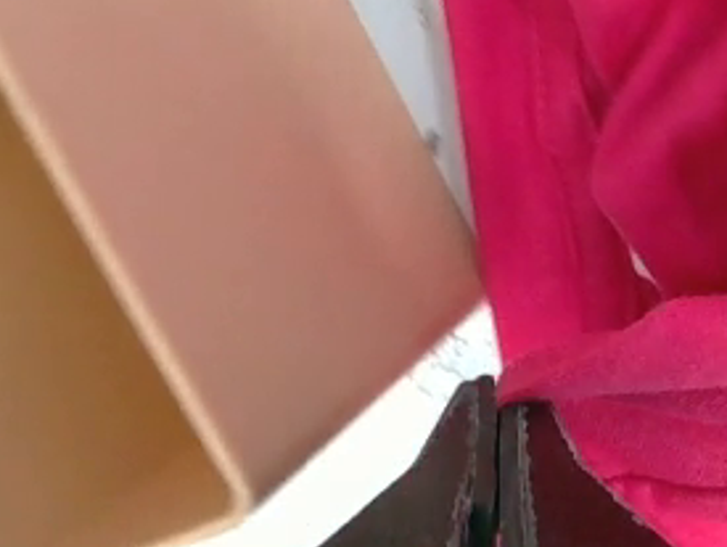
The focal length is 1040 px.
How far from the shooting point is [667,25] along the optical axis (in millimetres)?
158

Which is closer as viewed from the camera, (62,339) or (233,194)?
(233,194)

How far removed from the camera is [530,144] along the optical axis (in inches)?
7.45

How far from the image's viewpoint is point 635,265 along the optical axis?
7.14 inches

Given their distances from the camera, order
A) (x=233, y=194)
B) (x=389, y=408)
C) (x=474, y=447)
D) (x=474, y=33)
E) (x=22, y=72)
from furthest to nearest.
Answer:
(x=389, y=408)
(x=474, y=33)
(x=233, y=194)
(x=22, y=72)
(x=474, y=447)

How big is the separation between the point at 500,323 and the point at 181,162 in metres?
0.081

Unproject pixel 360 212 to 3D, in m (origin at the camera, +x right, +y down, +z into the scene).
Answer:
(0.000, -0.010, 0.179)

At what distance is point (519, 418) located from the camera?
0.122 metres

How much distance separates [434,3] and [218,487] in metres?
0.099

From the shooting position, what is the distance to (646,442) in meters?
0.150

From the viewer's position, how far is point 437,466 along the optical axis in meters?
0.107

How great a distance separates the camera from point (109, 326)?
0.682 feet

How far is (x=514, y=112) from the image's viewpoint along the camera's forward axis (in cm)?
18.8

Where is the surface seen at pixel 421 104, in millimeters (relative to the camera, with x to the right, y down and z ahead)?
(12, -33, 204)

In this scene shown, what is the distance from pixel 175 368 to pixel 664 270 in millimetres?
79

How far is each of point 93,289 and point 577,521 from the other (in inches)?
5.44

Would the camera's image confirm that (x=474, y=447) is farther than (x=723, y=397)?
No

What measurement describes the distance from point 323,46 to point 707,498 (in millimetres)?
103

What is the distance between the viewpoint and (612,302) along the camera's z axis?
0.186 m

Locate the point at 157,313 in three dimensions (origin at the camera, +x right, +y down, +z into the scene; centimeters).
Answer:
(-2.5, 0.5, 13.3)

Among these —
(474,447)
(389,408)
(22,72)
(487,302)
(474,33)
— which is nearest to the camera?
(474,447)

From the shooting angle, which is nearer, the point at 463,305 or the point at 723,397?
the point at 723,397

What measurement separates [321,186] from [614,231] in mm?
53
